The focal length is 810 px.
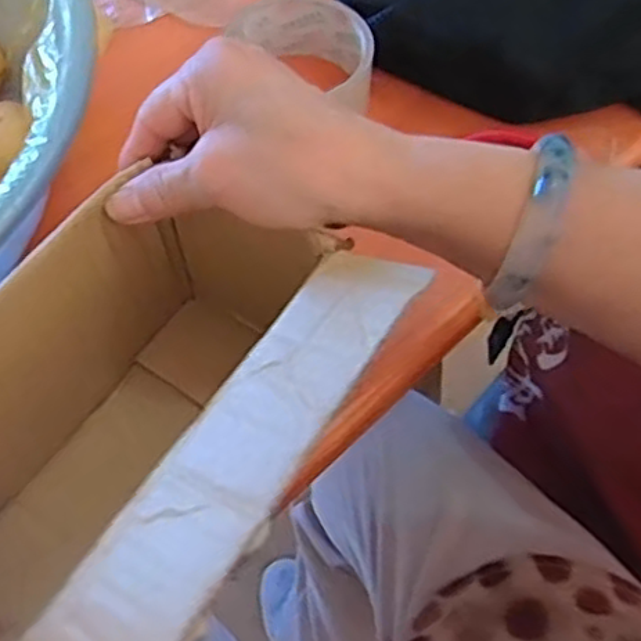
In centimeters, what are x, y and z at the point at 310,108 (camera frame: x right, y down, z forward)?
(-0.4, -7.8, 28.8)

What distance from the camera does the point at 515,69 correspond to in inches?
17.04

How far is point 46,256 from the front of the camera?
317 mm

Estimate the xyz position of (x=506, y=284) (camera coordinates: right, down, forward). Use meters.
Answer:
(0.068, -0.015, 0.305)

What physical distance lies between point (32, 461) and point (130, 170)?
0.137 m

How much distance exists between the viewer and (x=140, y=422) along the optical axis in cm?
39.3

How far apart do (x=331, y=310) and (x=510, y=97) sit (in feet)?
0.766

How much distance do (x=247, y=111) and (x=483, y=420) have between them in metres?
0.420

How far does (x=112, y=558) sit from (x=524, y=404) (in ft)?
1.490

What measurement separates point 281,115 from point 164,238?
0.333ft

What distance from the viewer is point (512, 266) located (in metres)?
0.302

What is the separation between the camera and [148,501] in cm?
25.4

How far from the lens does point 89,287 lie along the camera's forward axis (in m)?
0.340

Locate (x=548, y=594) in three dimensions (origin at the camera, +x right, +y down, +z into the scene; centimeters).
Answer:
(13.1, 15.5, 50.4)

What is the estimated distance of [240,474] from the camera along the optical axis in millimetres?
247

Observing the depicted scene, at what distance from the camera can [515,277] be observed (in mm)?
302

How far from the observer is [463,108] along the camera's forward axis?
47.2 cm
